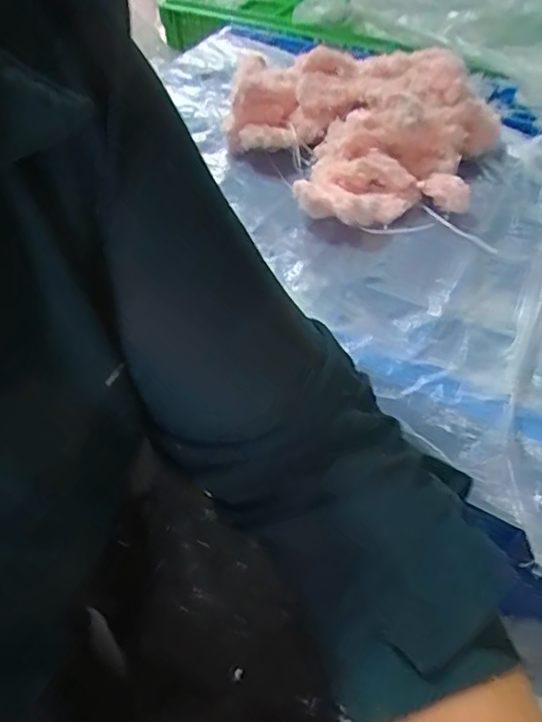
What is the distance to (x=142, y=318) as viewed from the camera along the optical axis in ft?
0.756

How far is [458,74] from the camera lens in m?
0.713

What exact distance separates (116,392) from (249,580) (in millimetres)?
251

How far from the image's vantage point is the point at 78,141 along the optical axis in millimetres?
179

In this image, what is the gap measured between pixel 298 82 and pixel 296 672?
28.12 inches

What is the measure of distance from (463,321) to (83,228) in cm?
51.0

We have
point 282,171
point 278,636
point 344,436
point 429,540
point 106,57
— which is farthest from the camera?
point 282,171

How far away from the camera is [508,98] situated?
33.71 inches

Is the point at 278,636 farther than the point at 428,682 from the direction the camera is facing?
Yes

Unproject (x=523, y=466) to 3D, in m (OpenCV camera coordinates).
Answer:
(0.235, 0.098, 0.537)

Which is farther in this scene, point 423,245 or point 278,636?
point 423,245

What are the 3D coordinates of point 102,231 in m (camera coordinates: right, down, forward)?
(-0.060, -0.046, 0.203)

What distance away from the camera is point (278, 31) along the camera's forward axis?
984mm

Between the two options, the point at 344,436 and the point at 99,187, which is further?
the point at 344,436

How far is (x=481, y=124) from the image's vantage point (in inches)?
29.98

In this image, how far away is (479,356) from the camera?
1.957 feet

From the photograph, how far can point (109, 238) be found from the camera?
206 millimetres

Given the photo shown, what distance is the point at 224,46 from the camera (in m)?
0.954

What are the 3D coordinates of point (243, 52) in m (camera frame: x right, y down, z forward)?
(-0.046, -0.508, 0.947)

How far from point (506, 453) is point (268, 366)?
36.3cm

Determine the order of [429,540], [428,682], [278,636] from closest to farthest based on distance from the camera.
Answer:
[428,682], [429,540], [278,636]

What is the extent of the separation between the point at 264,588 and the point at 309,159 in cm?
57.0

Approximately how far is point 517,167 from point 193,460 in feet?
2.214
